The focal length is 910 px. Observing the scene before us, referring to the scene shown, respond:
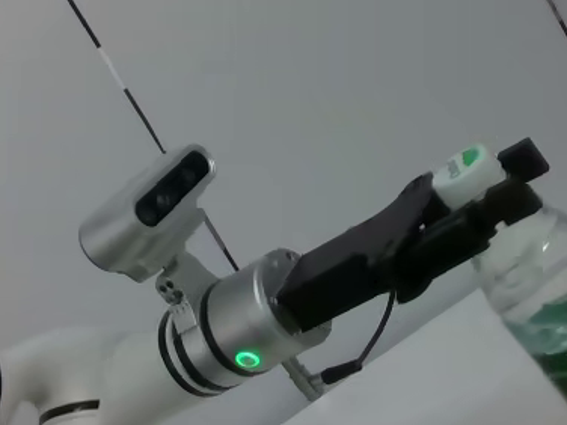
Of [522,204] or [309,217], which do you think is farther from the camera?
[309,217]

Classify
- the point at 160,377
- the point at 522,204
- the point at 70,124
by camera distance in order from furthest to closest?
the point at 70,124
the point at 160,377
the point at 522,204

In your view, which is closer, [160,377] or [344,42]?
[160,377]

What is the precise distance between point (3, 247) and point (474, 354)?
1.365 ft

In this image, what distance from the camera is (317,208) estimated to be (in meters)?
0.867

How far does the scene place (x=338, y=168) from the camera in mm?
867

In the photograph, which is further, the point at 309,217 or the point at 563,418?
the point at 309,217

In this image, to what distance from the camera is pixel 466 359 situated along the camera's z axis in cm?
76.4

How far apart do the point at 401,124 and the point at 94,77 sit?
29.1 cm

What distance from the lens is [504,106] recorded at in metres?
0.892

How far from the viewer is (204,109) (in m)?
0.840

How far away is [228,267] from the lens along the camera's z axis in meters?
0.859

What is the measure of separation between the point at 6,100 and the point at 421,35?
387mm

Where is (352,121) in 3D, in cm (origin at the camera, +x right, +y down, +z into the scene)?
(6.6, -8.7, 86.6)

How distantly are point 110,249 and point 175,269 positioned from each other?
42 millimetres

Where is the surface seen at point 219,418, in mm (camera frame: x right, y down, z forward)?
(-59, 190, 862)

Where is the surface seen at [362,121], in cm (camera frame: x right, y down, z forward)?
(7.6, -8.7, 86.8)

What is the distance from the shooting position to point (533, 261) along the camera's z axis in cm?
46.4

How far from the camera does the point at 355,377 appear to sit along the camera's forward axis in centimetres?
86.7

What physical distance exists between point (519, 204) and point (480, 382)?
289 millimetres

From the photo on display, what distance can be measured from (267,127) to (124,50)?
14.8cm

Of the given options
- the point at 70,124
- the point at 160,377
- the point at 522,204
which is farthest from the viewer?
the point at 70,124

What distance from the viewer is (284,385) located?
87.2 centimetres
